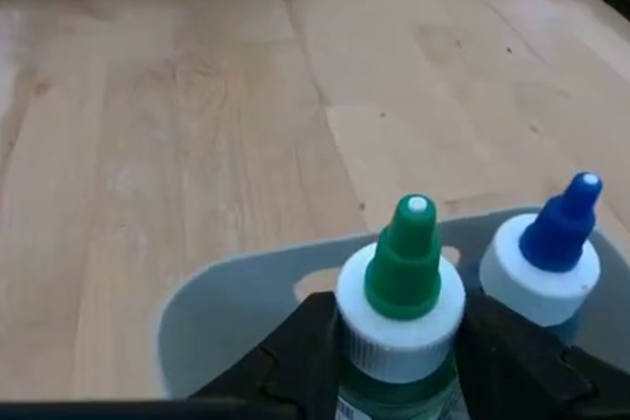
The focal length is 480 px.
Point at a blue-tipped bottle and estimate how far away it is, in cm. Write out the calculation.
Pixel: (556, 244)
Edge pixels: (511, 220), (600, 269)
Size in pixels = sqrt((600 - 511)**2 + (269 - 220)**2) = 102 px
Real size ~ 2.5 cm
Distance = focal length * real size / size in pixels = 480 * 2.5 / 102 = 11.8 cm
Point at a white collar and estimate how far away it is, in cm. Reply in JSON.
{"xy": [395, 349], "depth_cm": 8.9}
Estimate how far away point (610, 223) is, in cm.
26.3
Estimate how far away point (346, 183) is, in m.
0.273
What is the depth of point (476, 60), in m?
0.368
